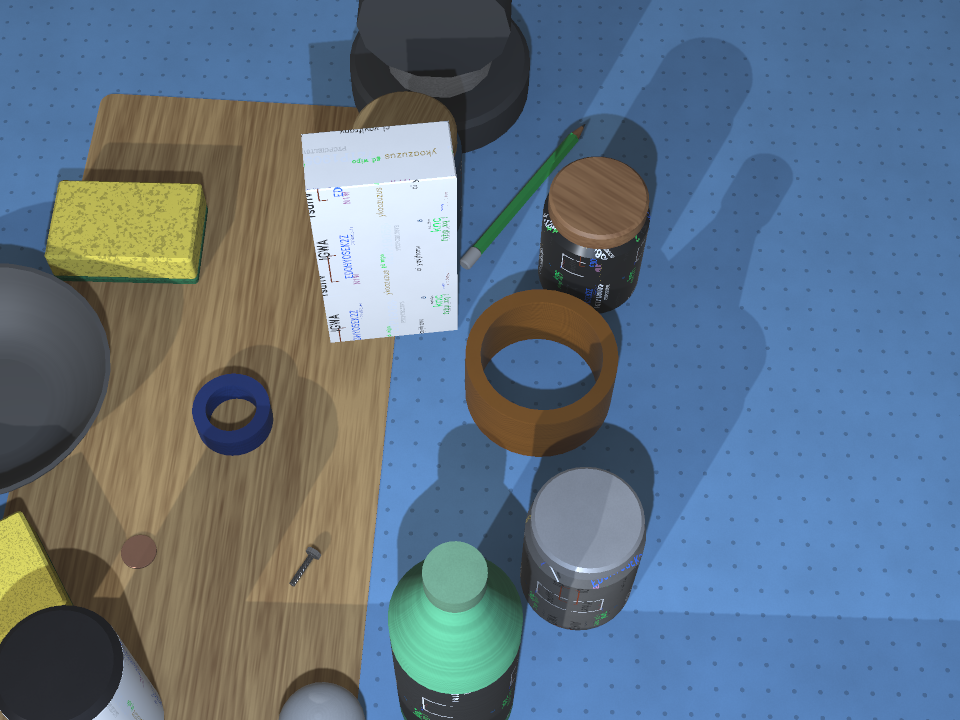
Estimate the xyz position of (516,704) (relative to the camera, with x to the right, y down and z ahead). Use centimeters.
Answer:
(2.1, 20.0, 83.9)

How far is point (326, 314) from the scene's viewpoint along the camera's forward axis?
3.006ft

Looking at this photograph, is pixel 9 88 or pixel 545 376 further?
pixel 9 88

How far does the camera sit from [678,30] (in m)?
1.080

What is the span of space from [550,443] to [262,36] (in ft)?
1.307

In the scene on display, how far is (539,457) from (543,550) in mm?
139

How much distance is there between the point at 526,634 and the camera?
85.9cm

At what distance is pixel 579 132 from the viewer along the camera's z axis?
1026 mm

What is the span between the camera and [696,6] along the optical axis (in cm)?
109.1

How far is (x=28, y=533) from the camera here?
84.7 centimetres

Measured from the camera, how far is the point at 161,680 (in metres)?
0.842

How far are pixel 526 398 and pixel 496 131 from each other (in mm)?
204

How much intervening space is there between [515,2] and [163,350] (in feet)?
1.252

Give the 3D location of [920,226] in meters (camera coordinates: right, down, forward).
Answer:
(0.305, -0.092, 0.999)

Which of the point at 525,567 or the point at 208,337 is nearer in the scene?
the point at 525,567

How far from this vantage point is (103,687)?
0.717 m

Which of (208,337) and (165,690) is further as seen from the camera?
(208,337)
